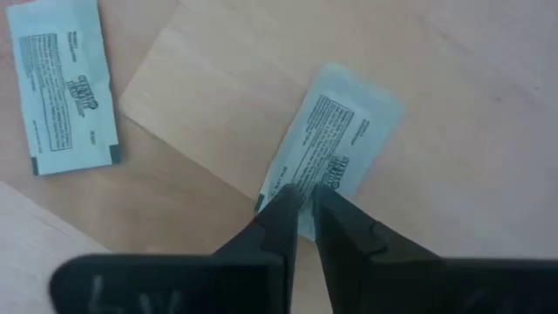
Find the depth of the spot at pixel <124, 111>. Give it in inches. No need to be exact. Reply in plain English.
Seen from the camera, the spot at pixel <124, 111> lies at a depth of 4 in.
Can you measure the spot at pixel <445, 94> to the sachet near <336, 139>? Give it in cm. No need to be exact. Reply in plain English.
As the crow flies, the spot at pixel <445, 94> to the sachet near <336, 139> is 4 cm.
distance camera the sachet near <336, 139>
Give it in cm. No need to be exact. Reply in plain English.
Along the camera's viewing axis, the sachet near <336, 139> is 10 cm out.
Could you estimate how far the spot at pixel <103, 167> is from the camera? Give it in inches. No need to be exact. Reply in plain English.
From the viewpoint of this photo, the spot at pixel <103, 167> is 4 in away.
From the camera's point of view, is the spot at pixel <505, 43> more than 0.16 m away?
No
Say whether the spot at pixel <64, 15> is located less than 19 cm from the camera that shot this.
Yes
